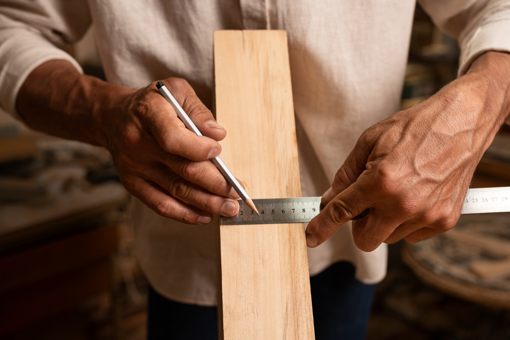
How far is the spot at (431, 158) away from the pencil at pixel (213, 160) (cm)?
19.8 cm
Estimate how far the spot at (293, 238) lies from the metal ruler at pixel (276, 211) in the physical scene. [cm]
3.0 cm
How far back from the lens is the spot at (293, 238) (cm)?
47.4 cm
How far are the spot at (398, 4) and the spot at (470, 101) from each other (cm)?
15.4 cm
